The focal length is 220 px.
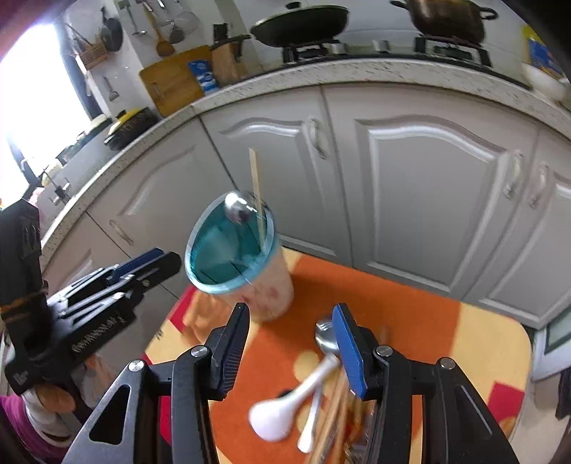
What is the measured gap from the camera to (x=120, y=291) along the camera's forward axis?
11.2cm

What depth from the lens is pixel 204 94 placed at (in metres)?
0.768

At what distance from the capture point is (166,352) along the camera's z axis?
1.037 ft

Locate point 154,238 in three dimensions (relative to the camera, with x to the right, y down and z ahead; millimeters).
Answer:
(-426, -48, 613)

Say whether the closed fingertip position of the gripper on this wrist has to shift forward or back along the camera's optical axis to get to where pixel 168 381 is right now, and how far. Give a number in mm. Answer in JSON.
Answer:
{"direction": "back", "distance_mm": 67}

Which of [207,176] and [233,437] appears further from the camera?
[207,176]

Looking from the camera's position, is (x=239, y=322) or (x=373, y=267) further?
(x=373, y=267)

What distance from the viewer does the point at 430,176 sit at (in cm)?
37.5

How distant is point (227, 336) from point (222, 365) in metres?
0.017

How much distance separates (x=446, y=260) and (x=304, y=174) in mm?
483

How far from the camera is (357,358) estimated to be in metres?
0.074

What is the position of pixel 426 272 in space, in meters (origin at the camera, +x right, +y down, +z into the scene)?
(0.445, 0.062, 0.604)

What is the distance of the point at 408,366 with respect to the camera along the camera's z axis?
63 millimetres

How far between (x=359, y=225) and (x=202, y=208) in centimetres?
54.0

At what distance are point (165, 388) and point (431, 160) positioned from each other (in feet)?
1.637

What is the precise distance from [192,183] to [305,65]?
52.4cm

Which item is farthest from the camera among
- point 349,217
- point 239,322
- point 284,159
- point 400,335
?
point 349,217

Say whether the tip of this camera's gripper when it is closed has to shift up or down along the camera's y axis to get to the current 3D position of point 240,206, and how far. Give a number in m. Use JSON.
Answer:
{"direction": "up", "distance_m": 0.094}

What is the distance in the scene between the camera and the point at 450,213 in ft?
1.324

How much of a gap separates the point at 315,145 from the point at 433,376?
509 mm

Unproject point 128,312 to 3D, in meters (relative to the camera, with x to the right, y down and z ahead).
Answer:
(-0.089, 0.033, 0.097)

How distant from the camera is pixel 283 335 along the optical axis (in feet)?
0.945

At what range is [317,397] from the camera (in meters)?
0.221

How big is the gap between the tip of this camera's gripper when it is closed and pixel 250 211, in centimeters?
16.2

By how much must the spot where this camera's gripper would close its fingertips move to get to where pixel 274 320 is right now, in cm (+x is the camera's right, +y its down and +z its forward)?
(-2.0, 6.0, 17.6)

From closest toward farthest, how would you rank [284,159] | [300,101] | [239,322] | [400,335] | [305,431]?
[239,322] < [305,431] < [400,335] < [300,101] < [284,159]

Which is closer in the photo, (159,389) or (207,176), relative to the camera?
(159,389)
